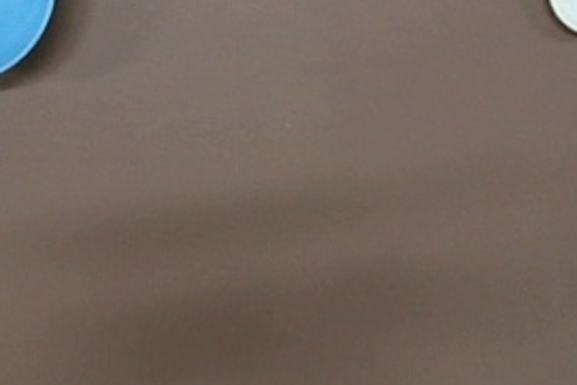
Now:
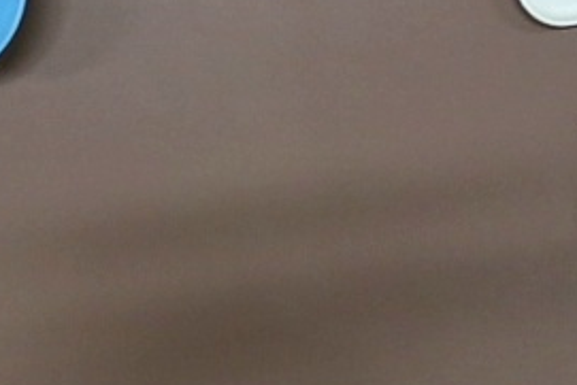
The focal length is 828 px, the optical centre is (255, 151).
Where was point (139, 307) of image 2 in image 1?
[160, 313]
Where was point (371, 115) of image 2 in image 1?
[400, 123]
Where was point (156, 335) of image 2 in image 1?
[177, 342]
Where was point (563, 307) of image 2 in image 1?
out of view
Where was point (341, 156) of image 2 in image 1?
[369, 163]
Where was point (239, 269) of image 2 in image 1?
[263, 276]
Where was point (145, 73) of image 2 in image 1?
[172, 76]
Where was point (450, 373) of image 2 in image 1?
out of view
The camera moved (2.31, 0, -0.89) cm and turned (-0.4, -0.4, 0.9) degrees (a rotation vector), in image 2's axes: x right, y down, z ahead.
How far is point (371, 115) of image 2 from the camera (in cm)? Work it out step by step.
Same point in image 1: (400, 123)
Lens distortion: small
Without the rotation = (400, 123) rotated by (0.4, 0.4, -0.9) degrees = (406, 115)
Disparity in x = 406 - 371 = 35 px
Pixels from centre = 406 - 255 = 151 px
Depth = (focal length * move right - pixels from centre * move ahead) / disparity = (828 * 2.31 - 151 * (-0.89)) / 35 = (1912.68 - (-134.39)) / 35 = 2047.07 / 35 = 58.5 cm
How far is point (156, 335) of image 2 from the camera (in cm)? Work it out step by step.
Same point in image 1: (177, 342)
Lens distortion: small
Without the rotation = (177, 342) rotated by (0.4, 0.4, -0.9) degrees = (186, 337)
Disparity in x = 186 - 156 = 30 px
Pixels from centre = 186 - 255 = -69 px
Depth = (focal length * move right - pixels from centre * move ahead) / disparity = (828 * 2.31 - (-69) * (-0.89)) / 30 = (1912.68 - 61.41) / 30 = 1851.27 / 30 = 61.7 cm
